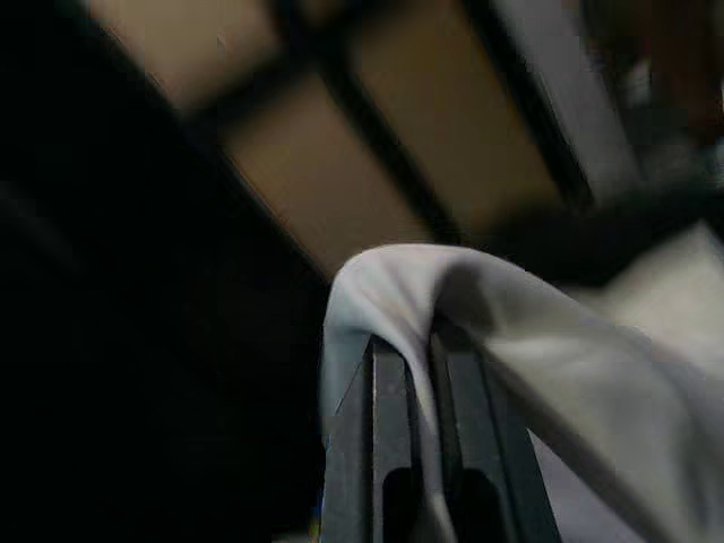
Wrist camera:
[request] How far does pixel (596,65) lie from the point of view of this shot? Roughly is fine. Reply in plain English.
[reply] The scene depth at pixel (596,65) is 1002 mm.
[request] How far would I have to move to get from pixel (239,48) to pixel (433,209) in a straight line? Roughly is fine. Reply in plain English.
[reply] Going straight from pixel (239,48) to pixel (433,209) covers 439 mm.
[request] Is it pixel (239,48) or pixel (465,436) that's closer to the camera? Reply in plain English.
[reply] Of the two, pixel (239,48) and pixel (465,436), the one nearest the camera is pixel (465,436).
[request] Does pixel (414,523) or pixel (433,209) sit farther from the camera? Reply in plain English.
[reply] Between pixel (414,523) and pixel (433,209), the object deeper in the scene is pixel (433,209).
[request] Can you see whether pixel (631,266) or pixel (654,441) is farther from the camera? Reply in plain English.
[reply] Of pixel (631,266) and pixel (654,441), the one with the larger depth is pixel (631,266).
